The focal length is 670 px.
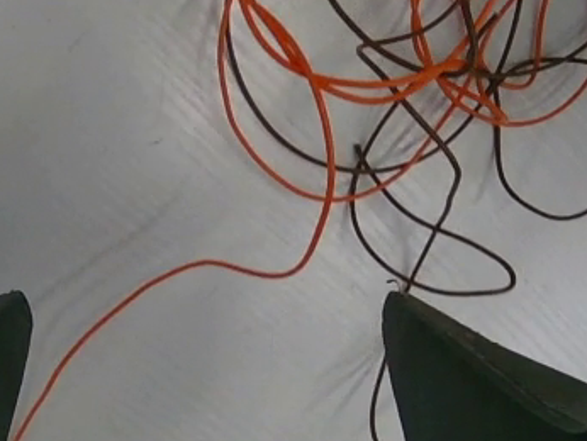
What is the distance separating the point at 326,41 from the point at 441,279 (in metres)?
0.101

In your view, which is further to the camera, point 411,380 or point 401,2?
point 401,2

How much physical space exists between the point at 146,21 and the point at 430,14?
0.101 meters

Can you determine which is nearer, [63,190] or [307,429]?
[63,190]

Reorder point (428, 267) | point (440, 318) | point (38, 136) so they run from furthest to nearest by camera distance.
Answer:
point (428, 267), point (38, 136), point (440, 318)

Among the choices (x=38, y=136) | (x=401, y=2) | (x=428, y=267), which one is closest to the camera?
(x=38, y=136)

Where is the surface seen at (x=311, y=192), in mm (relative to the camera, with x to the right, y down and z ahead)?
(6, -10, 247)

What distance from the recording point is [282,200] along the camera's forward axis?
0.245 metres

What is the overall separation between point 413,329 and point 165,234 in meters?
0.124

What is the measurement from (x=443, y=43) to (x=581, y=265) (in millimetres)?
106

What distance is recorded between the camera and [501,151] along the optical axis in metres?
0.263

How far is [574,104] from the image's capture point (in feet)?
0.874

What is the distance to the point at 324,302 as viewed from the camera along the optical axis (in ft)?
0.839

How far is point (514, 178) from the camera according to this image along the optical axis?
26.6 centimetres

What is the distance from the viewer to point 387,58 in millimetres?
246

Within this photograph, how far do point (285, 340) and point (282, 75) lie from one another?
0.098 meters

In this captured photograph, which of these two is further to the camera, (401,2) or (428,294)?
(428,294)

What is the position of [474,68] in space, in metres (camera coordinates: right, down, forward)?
(0.065, -0.055, 0.253)

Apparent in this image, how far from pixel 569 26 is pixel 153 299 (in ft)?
0.603

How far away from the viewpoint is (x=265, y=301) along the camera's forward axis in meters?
0.250

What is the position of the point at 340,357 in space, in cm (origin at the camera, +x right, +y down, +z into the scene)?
(1.7, 5.3, 26.1)

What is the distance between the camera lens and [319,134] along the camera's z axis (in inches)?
9.62

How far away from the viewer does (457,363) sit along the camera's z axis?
0.364 ft
